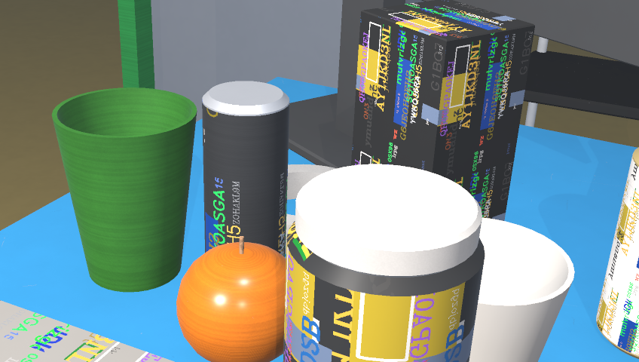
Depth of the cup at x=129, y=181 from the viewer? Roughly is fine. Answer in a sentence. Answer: The camera sees the cup at x=129, y=181 at a depth of 49 centimeters.
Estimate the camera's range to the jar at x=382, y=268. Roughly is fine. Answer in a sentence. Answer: In this image, the depth of the jar at x=382, y=268 is roughly 32 centimeters.
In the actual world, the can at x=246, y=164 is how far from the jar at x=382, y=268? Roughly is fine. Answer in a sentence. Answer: Taking depth into account, the can at x=246, y=164 and the jar at x=382, y=268 are 19 centimeters apart.
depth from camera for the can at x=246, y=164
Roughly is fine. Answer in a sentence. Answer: The z-distance from the camera to the can at x=246, y=164 is 49 centimeters.
